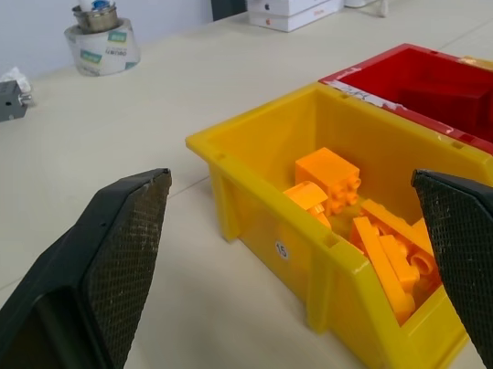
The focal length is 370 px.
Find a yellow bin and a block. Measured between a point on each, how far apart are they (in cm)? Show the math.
Yellow bin: pixel (348, 284), depth ≈ 14.7 cm
Block: pixel (323, 167), depth ≈ 27.0 cm
Offset in the image plane ≈ 4.4 cm
Depth offset = 27.0 − 14.7 = 12.3 cm
Total distance = √(offset in the image plane² + depth offset²) = √(4.4² + 12.3²) = 13.1 cm
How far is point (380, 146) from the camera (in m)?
0.253
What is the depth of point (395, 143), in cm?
24.1
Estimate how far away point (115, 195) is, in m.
0.077
